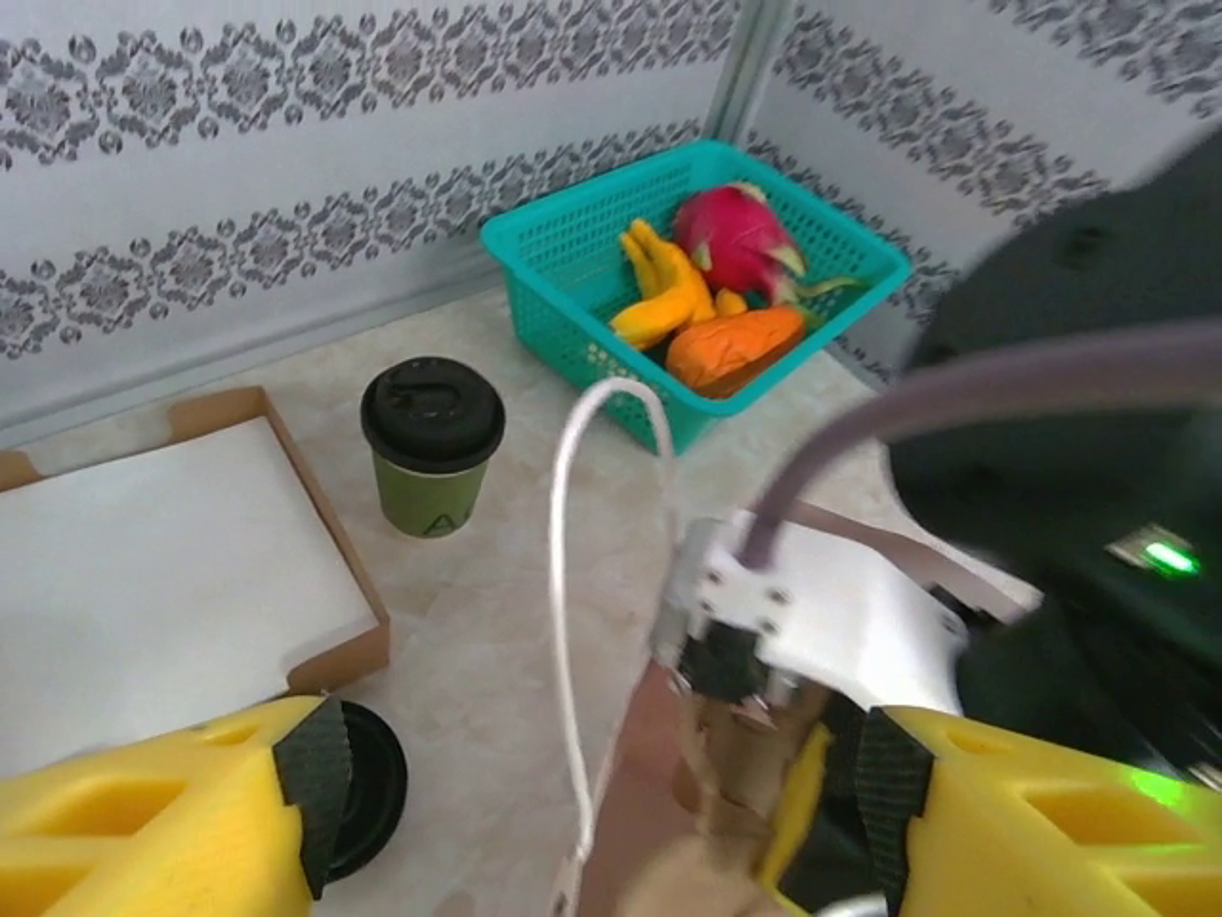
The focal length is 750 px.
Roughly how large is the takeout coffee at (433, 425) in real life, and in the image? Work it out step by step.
Real span ≈ 12.4 cm
Edge pixels: (433, 356), (433, 537)
Span in the image = 537 − 356 = 181 px
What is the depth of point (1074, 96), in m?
0.602
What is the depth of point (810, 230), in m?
0.766
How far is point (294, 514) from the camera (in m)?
0.489
